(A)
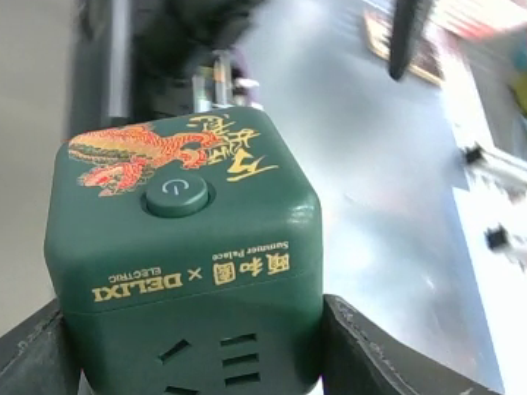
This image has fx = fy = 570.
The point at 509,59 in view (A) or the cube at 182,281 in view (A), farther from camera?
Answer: point at 509,59 in view (A)
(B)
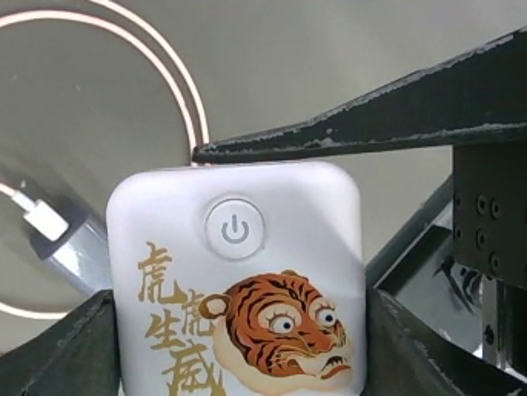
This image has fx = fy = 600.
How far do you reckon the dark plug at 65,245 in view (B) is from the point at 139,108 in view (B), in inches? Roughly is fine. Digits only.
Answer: 3
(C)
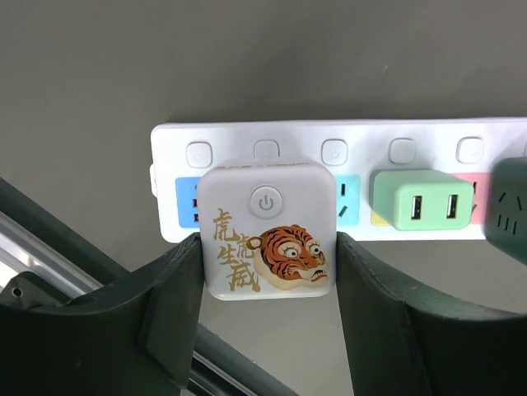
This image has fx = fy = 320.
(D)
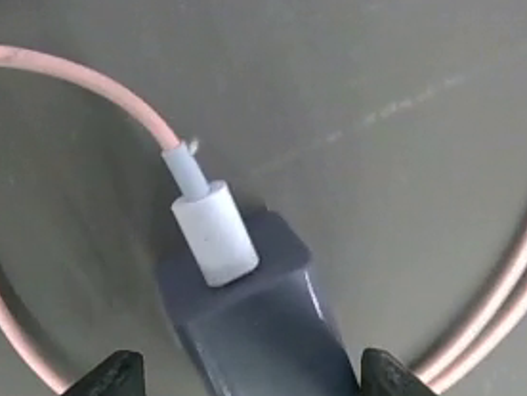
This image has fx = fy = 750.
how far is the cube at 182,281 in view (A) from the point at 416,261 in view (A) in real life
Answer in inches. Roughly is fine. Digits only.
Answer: 22
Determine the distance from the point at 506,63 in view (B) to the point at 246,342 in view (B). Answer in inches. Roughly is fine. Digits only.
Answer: 3
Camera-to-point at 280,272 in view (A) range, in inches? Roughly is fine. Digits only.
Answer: 5
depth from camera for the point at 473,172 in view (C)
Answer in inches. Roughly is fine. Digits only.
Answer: 8
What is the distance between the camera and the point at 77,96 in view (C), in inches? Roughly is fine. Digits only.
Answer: 9
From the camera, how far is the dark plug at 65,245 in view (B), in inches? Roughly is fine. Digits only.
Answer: 10
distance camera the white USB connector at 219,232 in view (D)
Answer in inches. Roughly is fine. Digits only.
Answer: 5
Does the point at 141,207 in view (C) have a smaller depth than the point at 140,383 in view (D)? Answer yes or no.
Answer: no
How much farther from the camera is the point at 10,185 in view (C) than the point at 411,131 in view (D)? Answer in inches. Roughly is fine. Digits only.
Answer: 3
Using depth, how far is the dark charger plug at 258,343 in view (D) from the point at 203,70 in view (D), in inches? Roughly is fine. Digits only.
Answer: 2
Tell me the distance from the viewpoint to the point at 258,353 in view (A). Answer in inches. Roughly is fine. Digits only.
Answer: 5
